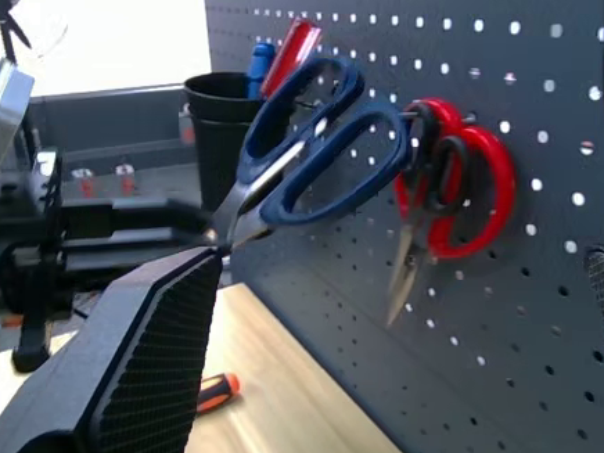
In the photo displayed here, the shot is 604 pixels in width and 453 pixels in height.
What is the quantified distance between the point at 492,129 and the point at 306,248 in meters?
0.292

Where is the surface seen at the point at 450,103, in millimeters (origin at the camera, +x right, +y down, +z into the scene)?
(80, -66, 286)

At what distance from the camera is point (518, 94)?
0.245 metres

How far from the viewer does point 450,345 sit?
0.354m

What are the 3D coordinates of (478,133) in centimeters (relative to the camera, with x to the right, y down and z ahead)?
(8.7, -4.6, 26.1)

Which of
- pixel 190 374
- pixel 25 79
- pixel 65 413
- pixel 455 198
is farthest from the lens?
pixel 455 198

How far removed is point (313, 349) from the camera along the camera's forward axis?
0.574 meters

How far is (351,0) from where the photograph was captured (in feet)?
1.163

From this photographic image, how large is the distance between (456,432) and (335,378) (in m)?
0.172

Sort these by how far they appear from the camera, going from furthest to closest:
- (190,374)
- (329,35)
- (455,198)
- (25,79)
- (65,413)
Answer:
(329,35) → (455,198) → (25,79) → (190,374) → (65,413)

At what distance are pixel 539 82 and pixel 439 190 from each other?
7.7cm

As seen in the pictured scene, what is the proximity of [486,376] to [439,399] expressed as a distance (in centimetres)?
7.2

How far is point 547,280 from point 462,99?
10.2 cm

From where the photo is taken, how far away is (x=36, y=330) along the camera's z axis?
25.8 cm

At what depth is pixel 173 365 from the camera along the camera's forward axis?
0.265 ft

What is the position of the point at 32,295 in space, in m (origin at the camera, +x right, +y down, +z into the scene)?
(-0.121, 0.031, 0.256)

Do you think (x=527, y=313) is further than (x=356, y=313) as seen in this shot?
No

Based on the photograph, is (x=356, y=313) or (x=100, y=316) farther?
(x=356, y=313)

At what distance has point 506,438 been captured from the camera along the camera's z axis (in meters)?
0.330

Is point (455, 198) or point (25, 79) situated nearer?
point (25, 79)

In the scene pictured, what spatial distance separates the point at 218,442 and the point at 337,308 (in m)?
0.153

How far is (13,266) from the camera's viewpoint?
0.249 m

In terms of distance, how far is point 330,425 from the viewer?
47.7cm
